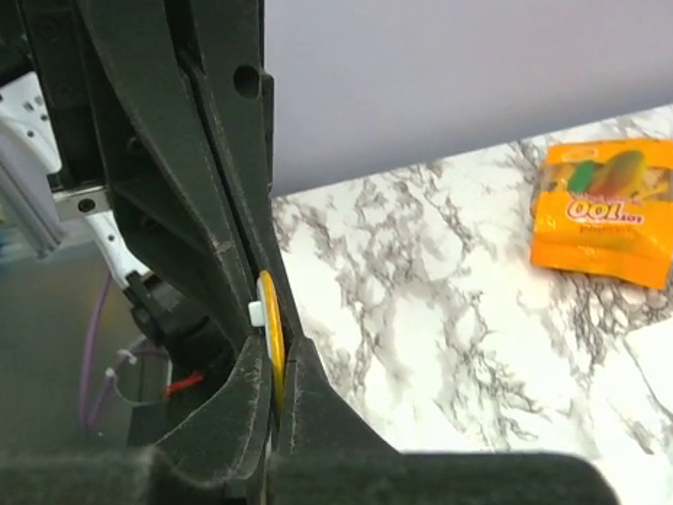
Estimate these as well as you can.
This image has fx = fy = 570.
Quick one: depth of the brooch at (271,331)?
around 14.2 centimeters

Distance between pixel (647,450) and the brooch at (271,331) please
around 44.1 centimeters

the depth at pixel (660,318)?
around 54.8 centimeters

Who's farther from the camera here, pixel (647,450) or pixel (611,108)?
pixel (611,108)

Would you say pixel (254,315) or pixel (667,176) is farther from the camera?
pixel (667,176)

Find the distance between pixel (638,192) and the camera.
around 58.4 centimeters

Could you tell me how far apart pixel (254,315) and pixel (382,9) really are?
around 61.4 centimeters

how far apart pixel (667,176) and pixel (660,318)
around 15.1 centimeters

